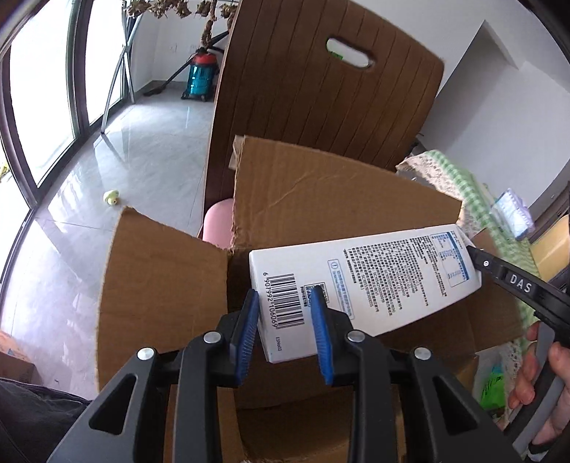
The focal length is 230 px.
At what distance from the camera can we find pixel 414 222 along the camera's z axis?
21.0 cm

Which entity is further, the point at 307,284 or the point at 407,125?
the point at 407,125

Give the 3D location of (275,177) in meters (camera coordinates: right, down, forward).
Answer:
(-0.007, -0.039, 0.161)

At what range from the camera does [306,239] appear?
18.2cm

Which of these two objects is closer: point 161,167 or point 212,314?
point 212,314

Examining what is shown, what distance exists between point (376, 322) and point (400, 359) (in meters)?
0.067

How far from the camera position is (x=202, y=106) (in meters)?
1.604

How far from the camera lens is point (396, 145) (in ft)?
1.262

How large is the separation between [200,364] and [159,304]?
6.1 centimetres

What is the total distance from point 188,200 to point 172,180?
0.170m

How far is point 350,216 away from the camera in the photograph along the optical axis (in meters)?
0.188

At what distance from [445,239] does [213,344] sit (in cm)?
20.2

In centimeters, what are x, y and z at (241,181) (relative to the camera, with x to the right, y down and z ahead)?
(-3.0, -3.5, 15.4)

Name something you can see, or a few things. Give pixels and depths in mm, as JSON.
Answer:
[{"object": "pink stool", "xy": [219, 223], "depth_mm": 380}, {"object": "white milk carton", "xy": [364, 281], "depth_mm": 140}, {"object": "open cardboard box", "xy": [324, 197], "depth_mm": 176}, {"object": "vacuum", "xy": [200, 79], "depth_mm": 1526}]

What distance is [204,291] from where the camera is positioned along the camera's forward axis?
0.128 metres

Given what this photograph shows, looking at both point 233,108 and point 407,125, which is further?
point 407,125

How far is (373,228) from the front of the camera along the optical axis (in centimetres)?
19.8

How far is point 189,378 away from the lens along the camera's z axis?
0.169 ft
